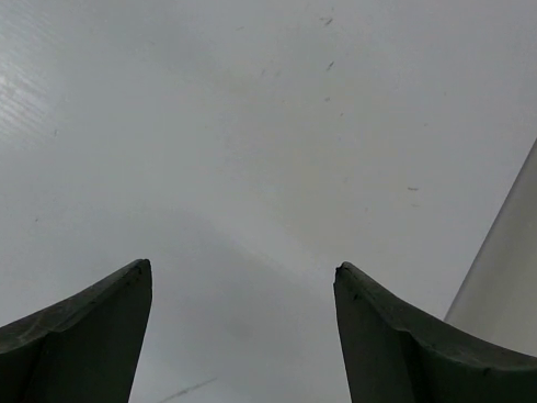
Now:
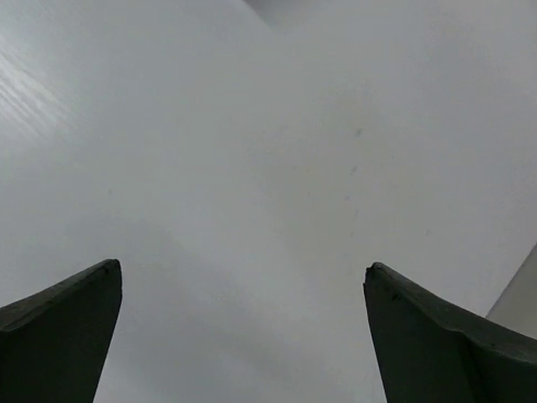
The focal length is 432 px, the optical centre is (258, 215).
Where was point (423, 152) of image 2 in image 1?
[409, 22]
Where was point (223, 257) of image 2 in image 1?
[200, 180]
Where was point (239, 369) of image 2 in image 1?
[244, 299]
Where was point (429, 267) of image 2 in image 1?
[435, 154]
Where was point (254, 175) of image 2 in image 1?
[217, 80]
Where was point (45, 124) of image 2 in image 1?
out of view
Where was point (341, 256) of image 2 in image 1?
[334, 157]
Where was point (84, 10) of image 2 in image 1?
out of view
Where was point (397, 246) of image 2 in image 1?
[396, 136]
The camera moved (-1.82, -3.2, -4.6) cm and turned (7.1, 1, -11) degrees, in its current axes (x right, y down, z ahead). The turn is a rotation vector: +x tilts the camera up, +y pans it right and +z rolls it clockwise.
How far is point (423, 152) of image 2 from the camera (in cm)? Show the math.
Match in image 1: (409, 22)
Lens distortion: small
Without the rotation = (409, 22) rotated by (-7.1, -1, 11) degrees = (422, 113)
Shift in y = 113 - 152 = -39 px
Pixels from centre = 113 - 215 = -102 px
Depth = (focal length * move down - pixels from centre * move ahead) / shift = (432 * (-3.2) - (-102) * (-4.6)) / (-39) = (-1382.4 - 469.2) / (-39) = -1851.6 / (-39) = 47.5 cm
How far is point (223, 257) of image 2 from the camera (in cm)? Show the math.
Match in image 1: (200, 180)
Lens distortion: small
Without the rotation = (200, 180) rotated by (-7.1, -1, 11) degrees = (195, 222)
Shift in y = 222 - 257 = -35 px
Pixels from centre = 222 - 215 = 7 px
Depth = (focal length * move down - pixels from centre * move ahead) / shift = (432 * (-3.2) - 7 * (-4.6)) / (-35) = (-1382.4 - (-32.2)) / (-35) = -1350.2 / (-35) = 38.6 cm
